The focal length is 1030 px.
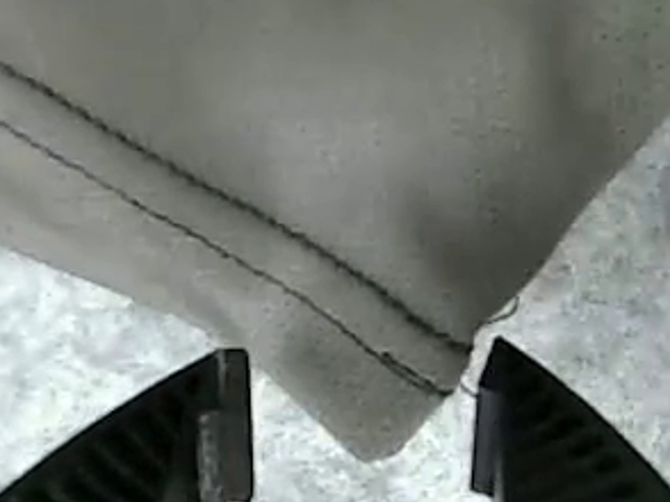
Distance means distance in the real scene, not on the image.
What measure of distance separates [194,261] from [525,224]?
4.4 centimetres

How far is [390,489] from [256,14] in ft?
0.262

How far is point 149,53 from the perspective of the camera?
0.123m

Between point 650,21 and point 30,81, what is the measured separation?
0.076 meters

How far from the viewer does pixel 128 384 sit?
0.151m

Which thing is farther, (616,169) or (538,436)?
(616,169)

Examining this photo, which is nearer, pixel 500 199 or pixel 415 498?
pixel 500 199

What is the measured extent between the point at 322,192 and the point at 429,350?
0.089 feet

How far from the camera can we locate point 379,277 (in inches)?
5.40

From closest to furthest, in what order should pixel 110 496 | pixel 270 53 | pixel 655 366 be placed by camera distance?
pixel 110 496, pixel 270 53, pixel 655 366

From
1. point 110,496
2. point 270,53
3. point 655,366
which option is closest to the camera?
point 110,496

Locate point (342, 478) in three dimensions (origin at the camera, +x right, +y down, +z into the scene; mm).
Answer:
(1, 35, 162)

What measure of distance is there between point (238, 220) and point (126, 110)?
0.020 m

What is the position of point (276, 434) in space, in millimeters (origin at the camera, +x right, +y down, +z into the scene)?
(-9, 28, 157)

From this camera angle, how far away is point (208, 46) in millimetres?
123

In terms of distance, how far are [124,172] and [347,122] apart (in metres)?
0.029

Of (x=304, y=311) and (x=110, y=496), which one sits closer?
(x=110, y=496)

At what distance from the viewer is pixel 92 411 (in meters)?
0.152

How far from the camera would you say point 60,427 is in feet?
0.504

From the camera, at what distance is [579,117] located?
13.1cm

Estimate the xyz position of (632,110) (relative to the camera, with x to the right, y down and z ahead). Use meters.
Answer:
(0.038, -0.018, 0.133)

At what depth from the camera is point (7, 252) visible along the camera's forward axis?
0.455 feet

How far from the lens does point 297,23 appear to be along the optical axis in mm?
122
